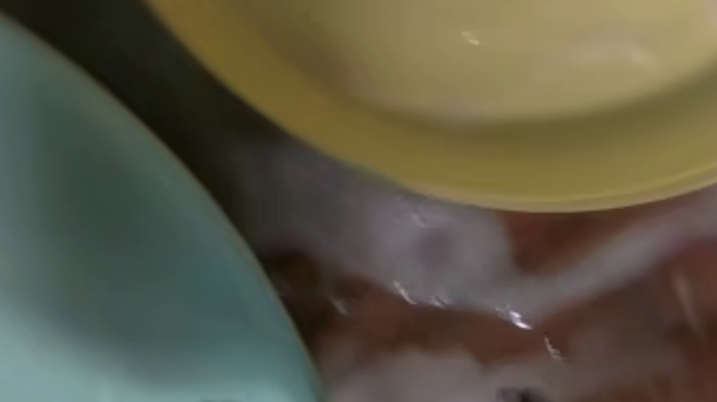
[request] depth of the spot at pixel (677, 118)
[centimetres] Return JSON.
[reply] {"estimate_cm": 14.5}
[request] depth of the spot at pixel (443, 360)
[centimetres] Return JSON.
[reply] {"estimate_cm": 15.5}
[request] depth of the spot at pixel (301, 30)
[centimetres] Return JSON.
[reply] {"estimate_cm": 13.8}
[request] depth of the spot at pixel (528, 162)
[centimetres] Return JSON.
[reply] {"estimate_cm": 14.0}
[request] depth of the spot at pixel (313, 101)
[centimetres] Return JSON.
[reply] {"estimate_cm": 13.6}
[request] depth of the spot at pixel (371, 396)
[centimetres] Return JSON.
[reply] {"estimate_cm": 15.5}
